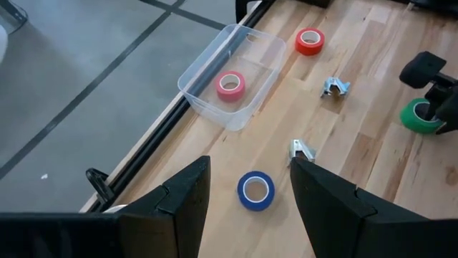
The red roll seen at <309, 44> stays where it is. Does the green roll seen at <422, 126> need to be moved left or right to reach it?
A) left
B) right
A)
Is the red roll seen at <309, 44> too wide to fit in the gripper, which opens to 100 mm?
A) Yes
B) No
B)
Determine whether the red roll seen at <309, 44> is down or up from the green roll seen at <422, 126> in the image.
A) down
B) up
B)
